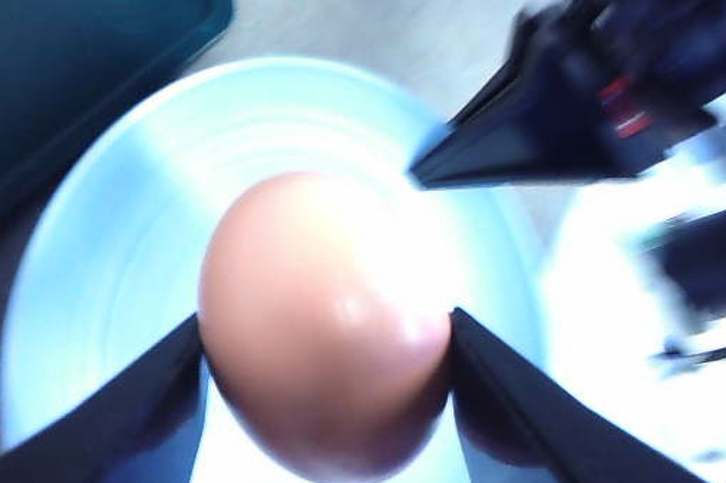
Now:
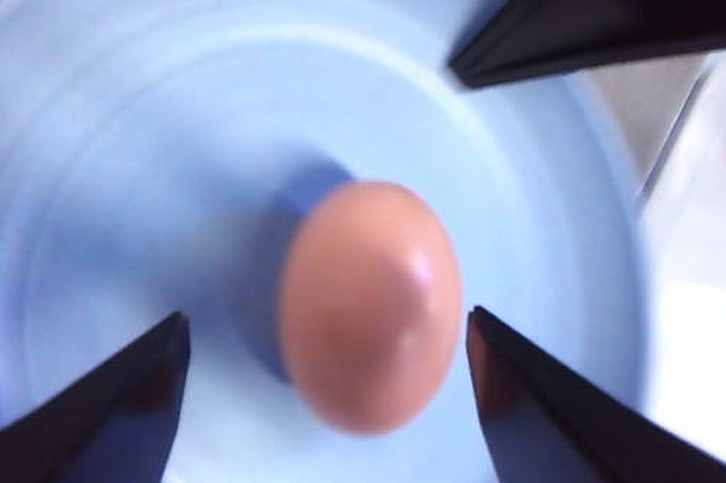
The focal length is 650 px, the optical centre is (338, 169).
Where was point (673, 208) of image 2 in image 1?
[570, 278]
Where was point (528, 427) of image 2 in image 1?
on the gripper
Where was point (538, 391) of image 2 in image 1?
on the gripper
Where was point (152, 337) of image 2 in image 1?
on the gripper
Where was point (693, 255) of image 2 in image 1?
[586, 319]
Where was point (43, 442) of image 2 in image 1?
on the gripper
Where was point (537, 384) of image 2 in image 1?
on the gripper
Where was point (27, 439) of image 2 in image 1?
on the gripper
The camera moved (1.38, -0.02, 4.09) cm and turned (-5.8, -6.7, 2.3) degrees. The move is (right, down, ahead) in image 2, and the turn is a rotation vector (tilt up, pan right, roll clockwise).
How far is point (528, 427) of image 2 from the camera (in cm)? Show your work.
In image 1: it moves with the camera, so can't triangulate
Depth by eye ≈ 9.6 cm
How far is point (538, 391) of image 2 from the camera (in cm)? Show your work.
In image 1: it moves with the camera, so can't triangulate
Depth by eye ≈ 9.3 cm
